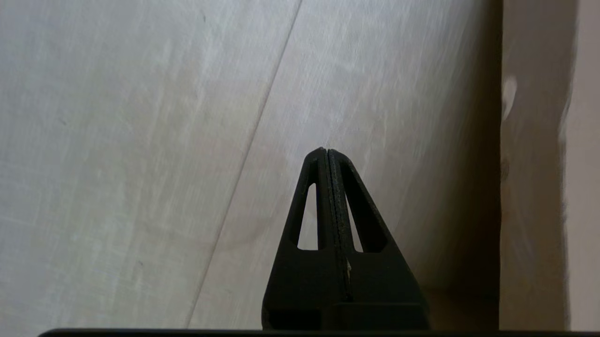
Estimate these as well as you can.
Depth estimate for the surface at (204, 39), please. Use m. 0.216
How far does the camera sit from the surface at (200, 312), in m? 0.250
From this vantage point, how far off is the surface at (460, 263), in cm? 28.3
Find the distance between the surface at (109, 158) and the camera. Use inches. 8.6
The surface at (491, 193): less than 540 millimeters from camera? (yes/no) yes
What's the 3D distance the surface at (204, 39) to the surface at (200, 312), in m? 0.214
